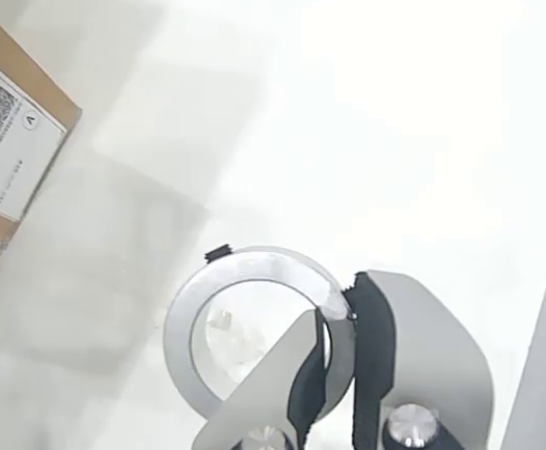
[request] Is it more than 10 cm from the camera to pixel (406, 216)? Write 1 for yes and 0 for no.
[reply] 1
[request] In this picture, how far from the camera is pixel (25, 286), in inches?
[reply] about 14.4 in
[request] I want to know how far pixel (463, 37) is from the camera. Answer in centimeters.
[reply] about 35.6 cm
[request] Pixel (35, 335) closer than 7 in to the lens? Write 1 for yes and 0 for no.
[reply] 0
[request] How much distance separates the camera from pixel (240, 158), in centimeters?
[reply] about 36.3 cm
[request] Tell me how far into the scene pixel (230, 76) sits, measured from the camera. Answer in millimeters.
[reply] about 385 mm
